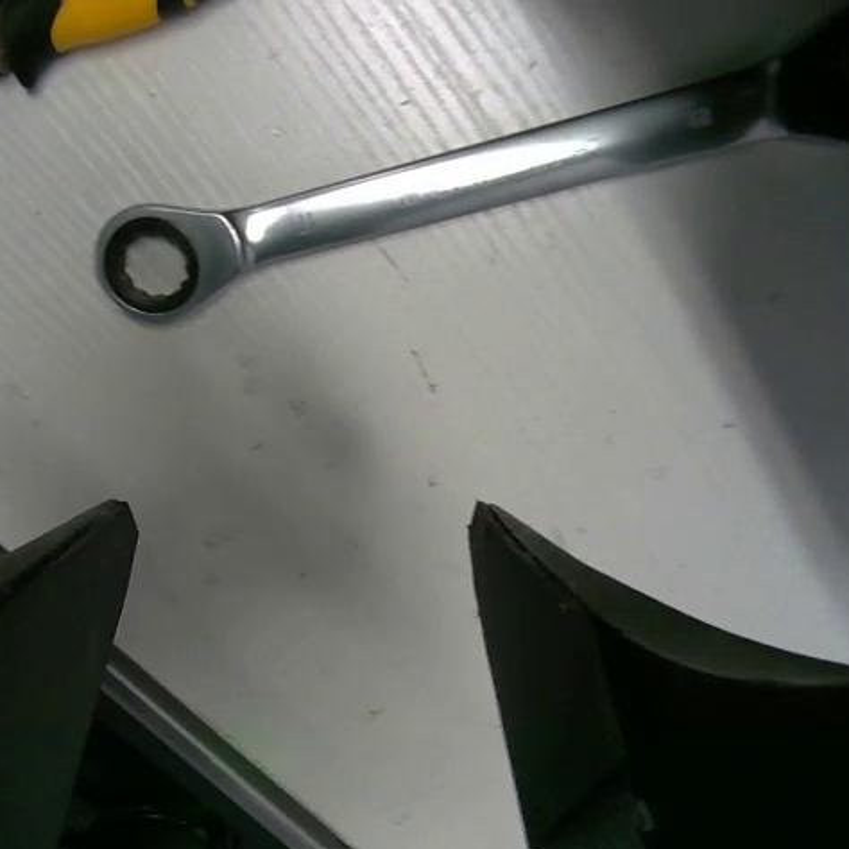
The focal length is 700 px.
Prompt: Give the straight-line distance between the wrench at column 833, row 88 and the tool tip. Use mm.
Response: 178 mm

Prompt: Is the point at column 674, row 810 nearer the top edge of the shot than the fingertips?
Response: no

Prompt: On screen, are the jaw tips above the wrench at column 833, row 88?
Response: no

